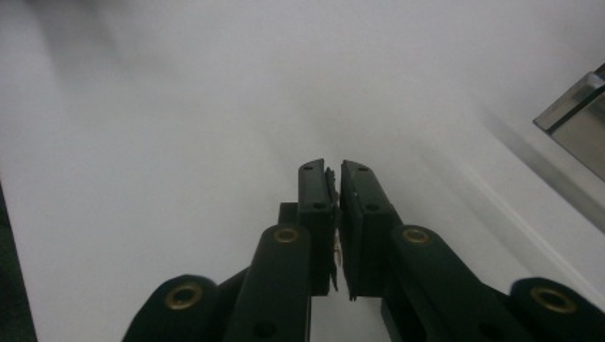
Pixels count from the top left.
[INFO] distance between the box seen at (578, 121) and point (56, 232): 23 cm
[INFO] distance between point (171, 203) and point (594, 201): 20 cm
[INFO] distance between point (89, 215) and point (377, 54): 18 cm
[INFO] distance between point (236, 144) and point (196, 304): 12 cm
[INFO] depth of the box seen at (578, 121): 11 cm
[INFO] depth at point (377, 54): 19 cm
